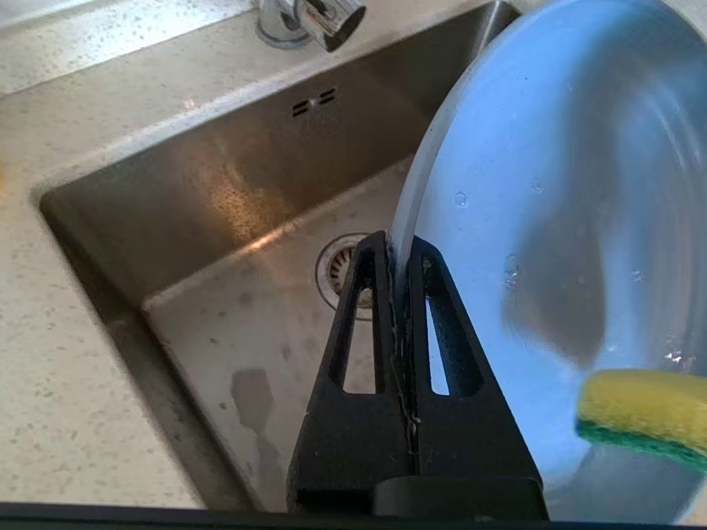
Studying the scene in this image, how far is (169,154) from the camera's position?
0.396 meters

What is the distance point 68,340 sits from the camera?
28.8cm

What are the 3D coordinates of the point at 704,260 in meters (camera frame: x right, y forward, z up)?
(0.159, 0.220, 0.002)

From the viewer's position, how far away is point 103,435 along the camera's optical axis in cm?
26.7

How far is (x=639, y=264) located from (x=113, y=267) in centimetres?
42.5

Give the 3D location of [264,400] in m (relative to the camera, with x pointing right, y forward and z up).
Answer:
(-0.093, 0.496, -0.141)

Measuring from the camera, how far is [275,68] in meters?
0.419

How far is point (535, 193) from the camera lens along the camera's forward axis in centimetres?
19.0

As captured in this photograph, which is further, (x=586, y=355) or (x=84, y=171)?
(x=84, y=171)

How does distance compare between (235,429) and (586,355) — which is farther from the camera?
(235,429)

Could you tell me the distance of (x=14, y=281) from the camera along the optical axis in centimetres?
30.1

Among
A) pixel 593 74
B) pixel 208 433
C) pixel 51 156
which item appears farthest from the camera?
pixel 208 433

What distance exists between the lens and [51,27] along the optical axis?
35.5 centimetres

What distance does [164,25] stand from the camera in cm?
40.5

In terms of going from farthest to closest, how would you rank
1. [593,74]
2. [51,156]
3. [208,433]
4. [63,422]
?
1. [208,433]
2. [51,156]
3. [63,422]
4. [593,74]

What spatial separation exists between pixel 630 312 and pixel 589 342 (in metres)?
0.028

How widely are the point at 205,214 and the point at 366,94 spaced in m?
0.206

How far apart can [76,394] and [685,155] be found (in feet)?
1.106

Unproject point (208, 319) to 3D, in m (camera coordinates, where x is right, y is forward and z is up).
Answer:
(-0.160, 0.526, -0.061)

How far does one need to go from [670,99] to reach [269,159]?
1.155ft

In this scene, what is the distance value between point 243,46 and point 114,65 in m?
0.109

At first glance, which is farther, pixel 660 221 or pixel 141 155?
pixel 141 155

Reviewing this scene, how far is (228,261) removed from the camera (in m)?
0.557
